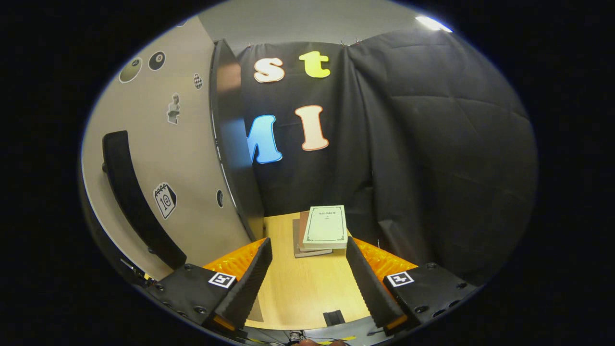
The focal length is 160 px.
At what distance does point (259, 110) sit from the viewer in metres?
0.780

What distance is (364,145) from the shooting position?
865 mm

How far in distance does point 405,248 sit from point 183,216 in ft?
3.128

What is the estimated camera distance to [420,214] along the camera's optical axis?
0.605 meters

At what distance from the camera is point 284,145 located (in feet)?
2.891

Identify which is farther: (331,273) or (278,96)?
(278,96)

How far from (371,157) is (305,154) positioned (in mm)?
392

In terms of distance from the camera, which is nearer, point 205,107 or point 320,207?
point 205,107

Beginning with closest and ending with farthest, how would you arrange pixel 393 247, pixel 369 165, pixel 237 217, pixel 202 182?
pixel 202 182 → pixel 237 217 → pixel 393 247 → pixel 369 165

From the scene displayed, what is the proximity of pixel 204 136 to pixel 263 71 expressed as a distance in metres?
0.764

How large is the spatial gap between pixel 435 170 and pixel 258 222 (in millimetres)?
795

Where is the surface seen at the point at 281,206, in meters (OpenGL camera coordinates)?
(-0.180, -0.227, -0.989)

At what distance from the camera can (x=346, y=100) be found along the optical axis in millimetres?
845

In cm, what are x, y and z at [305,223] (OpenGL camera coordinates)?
(-1.3, -25.4, -70.1)

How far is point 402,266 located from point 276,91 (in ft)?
3.258

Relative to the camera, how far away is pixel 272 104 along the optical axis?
79.2 cm

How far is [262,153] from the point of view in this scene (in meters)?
0.845

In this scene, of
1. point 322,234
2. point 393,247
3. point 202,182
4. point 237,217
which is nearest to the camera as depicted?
point 202,182

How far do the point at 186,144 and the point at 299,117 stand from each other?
756 mm

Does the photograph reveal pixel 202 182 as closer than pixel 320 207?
Yes

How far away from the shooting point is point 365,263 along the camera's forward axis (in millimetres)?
90

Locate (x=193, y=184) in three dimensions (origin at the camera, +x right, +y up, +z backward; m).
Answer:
(-0.199, -0.015, -0.211)

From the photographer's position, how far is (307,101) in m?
0.837
